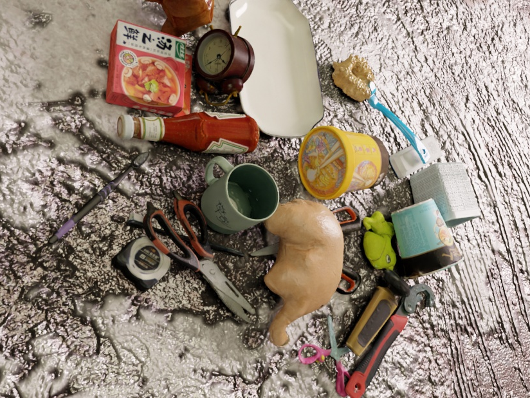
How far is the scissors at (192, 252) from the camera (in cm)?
84.2
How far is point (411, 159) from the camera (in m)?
1.12
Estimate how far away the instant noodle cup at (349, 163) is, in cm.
98.3
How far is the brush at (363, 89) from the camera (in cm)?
109.3
